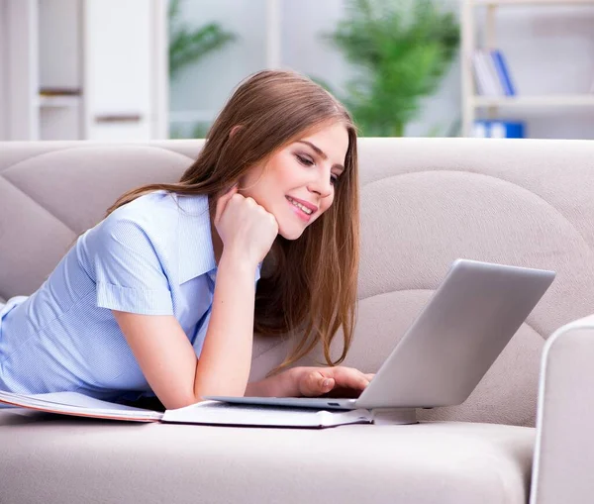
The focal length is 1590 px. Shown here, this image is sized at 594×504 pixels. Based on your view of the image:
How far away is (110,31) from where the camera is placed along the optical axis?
8560mm

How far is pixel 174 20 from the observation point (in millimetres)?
10317

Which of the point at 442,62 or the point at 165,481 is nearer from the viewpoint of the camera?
the point at 165,481

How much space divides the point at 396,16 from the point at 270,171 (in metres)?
7.58

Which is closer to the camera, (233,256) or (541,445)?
(541,445)

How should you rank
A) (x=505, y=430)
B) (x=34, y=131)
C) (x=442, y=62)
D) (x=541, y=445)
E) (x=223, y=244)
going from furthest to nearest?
(x=442, y=62), (x=34, y=131), (x=223, y=244), (x=505, y=430), (x=541, y=445)

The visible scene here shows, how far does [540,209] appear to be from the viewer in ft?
8.64

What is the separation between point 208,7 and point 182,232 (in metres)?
8.10

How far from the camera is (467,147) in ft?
9.17

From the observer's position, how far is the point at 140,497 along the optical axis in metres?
1.75

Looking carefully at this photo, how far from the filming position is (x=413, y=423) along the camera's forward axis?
218 cm

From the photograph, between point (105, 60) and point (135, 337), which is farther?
point (105, 60)

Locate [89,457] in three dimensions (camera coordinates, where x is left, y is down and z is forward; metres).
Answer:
(0.23, 0.23, 1.80)

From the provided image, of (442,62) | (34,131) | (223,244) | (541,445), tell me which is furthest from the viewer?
(442,62)

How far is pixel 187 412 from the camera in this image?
200 centimetres

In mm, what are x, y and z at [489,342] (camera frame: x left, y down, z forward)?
(-272, 127, 2245)

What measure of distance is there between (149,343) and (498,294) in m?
0.50

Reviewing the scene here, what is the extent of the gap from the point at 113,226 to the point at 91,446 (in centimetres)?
58

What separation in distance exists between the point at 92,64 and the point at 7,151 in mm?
5310

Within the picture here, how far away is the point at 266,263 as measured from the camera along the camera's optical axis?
9.43ft

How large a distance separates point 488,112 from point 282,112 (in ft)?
23.3

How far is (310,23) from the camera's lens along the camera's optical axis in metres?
10.3

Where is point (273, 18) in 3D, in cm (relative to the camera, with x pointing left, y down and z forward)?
(15, -149, 1010)
